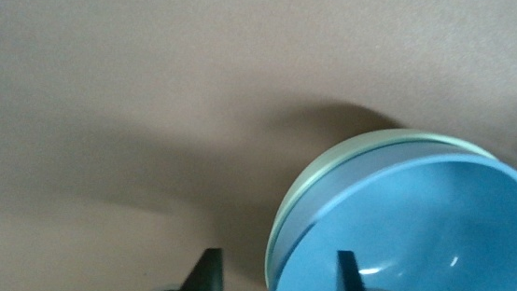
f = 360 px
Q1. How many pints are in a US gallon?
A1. There are 8 pints in a US gallon.

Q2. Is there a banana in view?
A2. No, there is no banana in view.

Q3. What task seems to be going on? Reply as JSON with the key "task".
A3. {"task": "handling or stacking nested bowls or cups with a gripper"}

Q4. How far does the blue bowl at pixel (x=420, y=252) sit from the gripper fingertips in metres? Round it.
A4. Something like 0.10 metres.

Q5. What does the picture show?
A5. A close view of a blue bowl or cup nested with a pale green one on a plain beige-grey surface, with dark gripper fingertips at the bottom edge.

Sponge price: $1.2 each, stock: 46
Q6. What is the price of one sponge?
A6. One sponge costs $1.2.

